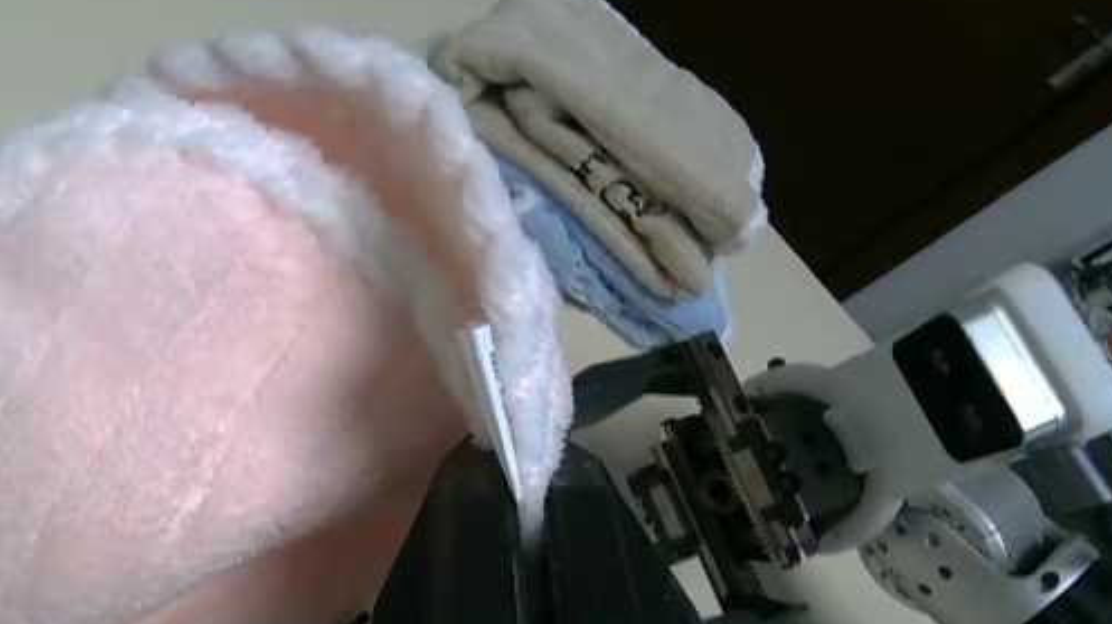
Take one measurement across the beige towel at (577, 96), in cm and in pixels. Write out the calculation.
Actual span: about 16.1 cm
Endpoints: (487, 15), (743, 245)
Apparent span = sqrt((743 - 487)^2 + (245 - 15)^2) = 344 px
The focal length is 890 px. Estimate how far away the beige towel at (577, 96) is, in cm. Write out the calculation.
Distance from the camera = focal length * actual span / apparent span = 890 * 16.1 / 344 = 41.7 cm
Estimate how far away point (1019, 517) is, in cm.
30.7
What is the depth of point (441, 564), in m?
0.087
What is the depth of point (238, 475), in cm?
11.4
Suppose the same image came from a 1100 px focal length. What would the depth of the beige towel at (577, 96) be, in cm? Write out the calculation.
Distance from the camera = focal length * actual span / apparent span = 1100 * 16.1 / 344 = 51.5 cm
